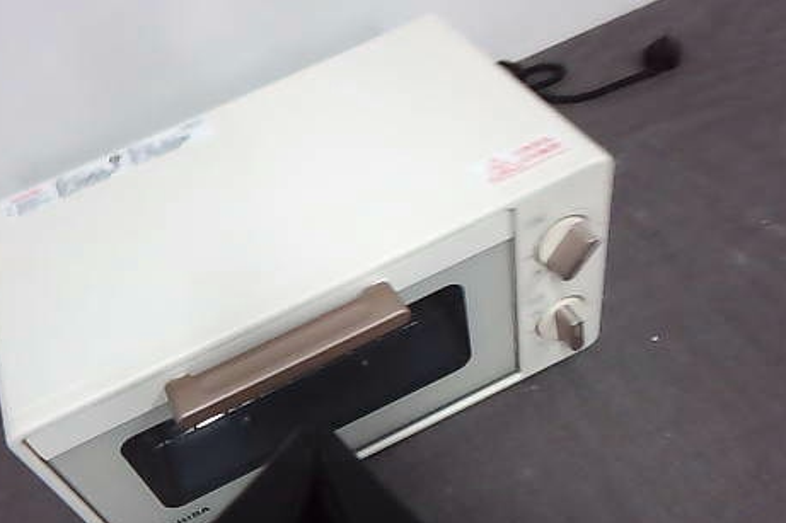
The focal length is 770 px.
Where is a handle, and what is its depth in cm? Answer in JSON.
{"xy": [202, 396], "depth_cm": 39.9}
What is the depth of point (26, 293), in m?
0.46
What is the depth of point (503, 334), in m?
0.51
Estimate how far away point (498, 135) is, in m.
0.45
